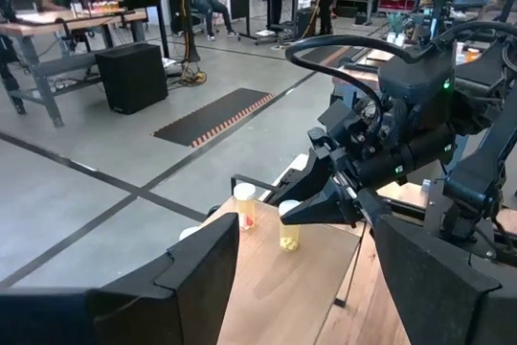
(1) how far away is the yellow bottle seen at (243, 192) from the camera in this shot
Solution: about 15.0 in
(2) Left/right offset of the yellow bottle seen at (243, 192) with respect to the end effector?
Solution: left 2.5 in
